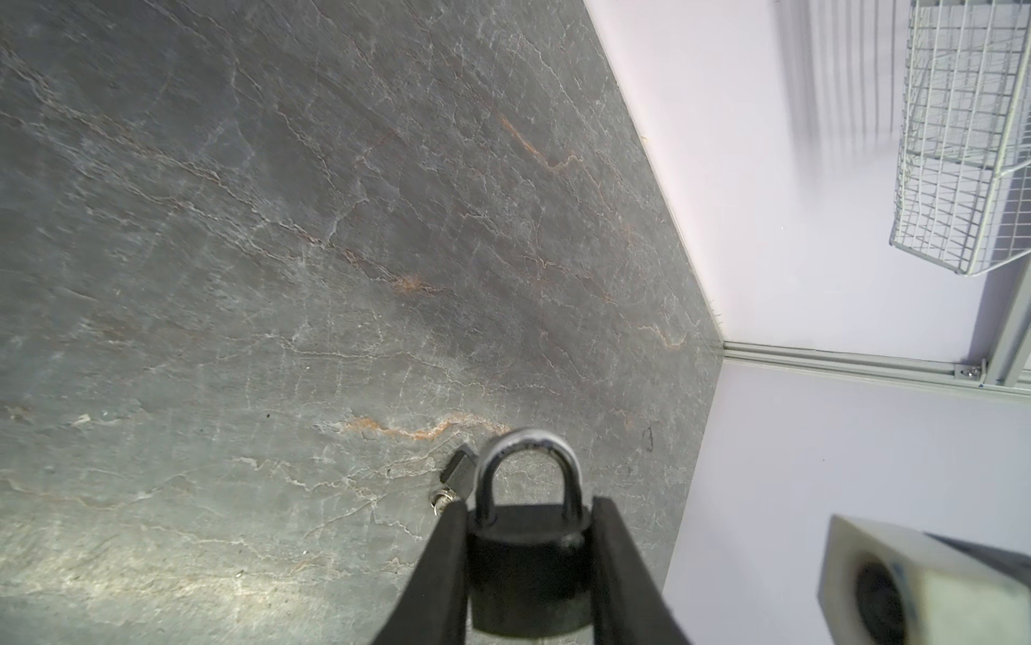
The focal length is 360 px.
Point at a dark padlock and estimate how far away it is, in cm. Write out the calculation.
Location: (528, 543)
Edge pixels: (469, 533), (587, 533)
Span in the image = 587 - 469 = 118 px
Physical span ~ 2.7 cm
Distance from the camera = focal length * physical span / span in the image = 360 * 2.7 / 118 = 8.2 cm
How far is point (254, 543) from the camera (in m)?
0.215
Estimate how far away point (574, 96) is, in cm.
39.9
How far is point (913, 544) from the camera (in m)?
0.088
